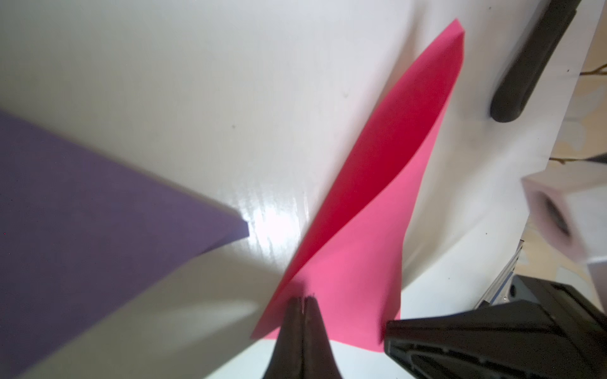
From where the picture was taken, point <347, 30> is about 6.9 centimeters away.
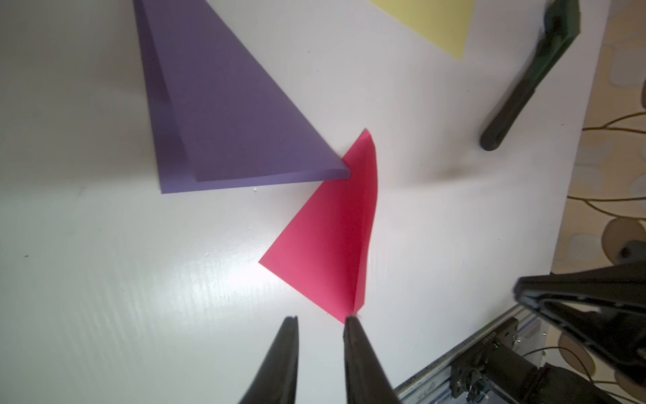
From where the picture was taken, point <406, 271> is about 27.3 centimeters away.
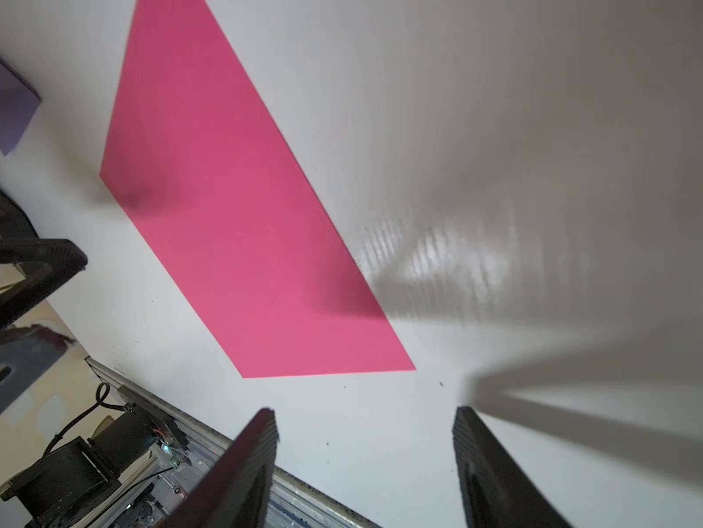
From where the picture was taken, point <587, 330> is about 6.9 centimeters away.
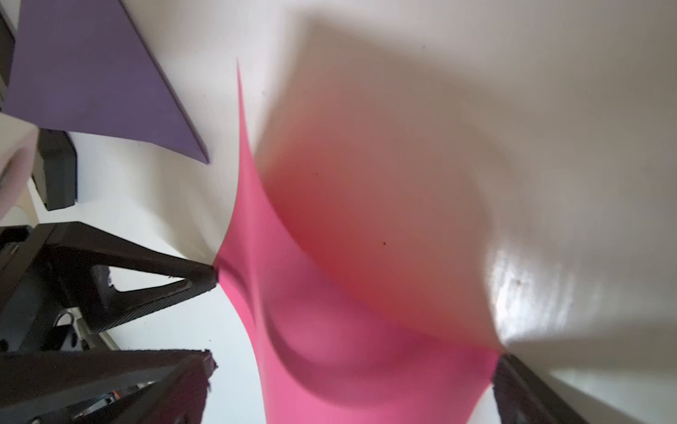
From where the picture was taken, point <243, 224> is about 15.2 centimeters away.
